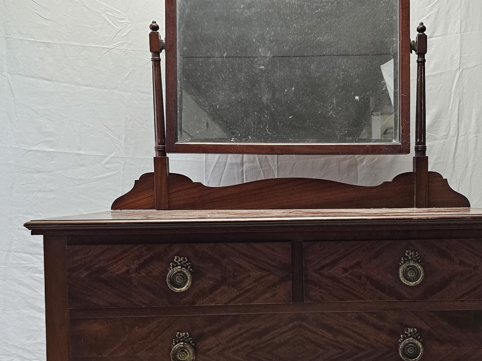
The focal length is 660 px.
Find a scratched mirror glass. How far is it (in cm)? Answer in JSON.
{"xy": [287, 51], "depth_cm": 154.9}
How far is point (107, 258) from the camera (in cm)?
116.7
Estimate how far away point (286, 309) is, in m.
1.18
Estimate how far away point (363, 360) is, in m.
1.20
